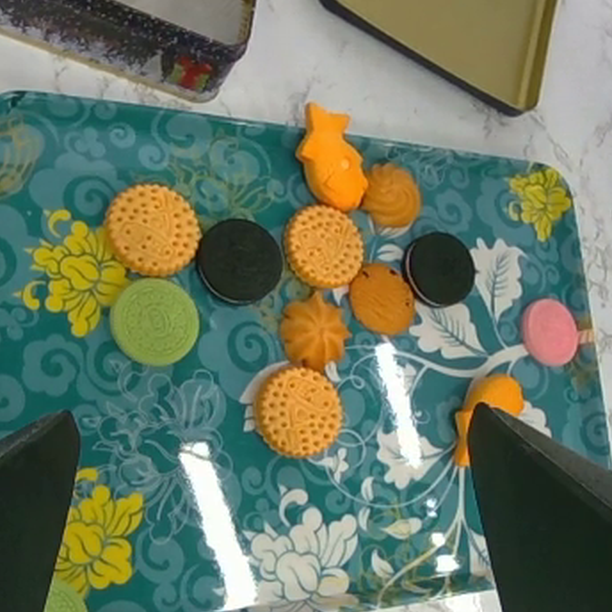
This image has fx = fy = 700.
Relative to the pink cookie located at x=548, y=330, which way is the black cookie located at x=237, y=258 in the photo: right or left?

left

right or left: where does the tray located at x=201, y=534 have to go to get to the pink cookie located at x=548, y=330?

right

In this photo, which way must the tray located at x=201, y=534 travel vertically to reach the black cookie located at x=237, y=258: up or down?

up

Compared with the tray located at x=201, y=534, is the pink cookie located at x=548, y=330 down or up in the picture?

up

